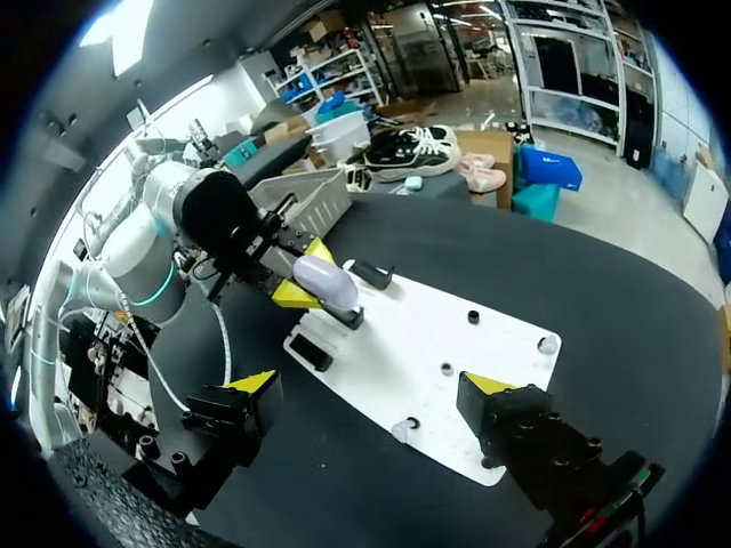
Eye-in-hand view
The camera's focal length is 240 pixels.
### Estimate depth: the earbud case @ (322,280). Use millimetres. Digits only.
166

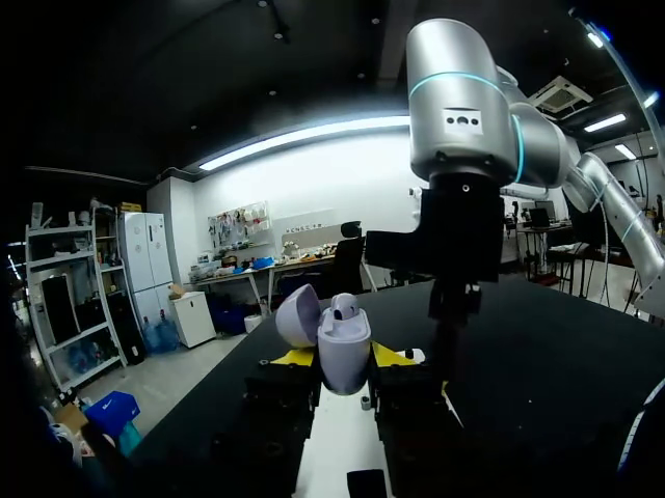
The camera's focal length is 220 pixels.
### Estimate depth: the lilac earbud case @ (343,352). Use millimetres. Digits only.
88

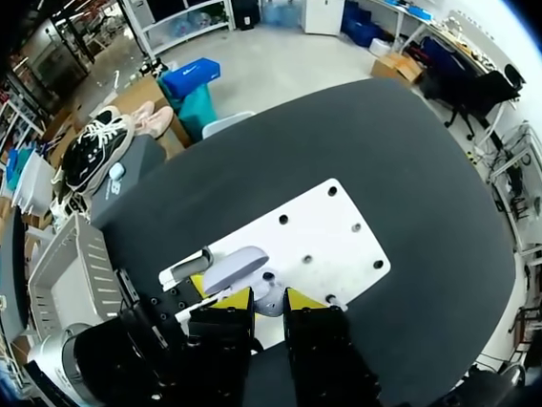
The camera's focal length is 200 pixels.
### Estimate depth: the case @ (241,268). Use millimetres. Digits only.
115

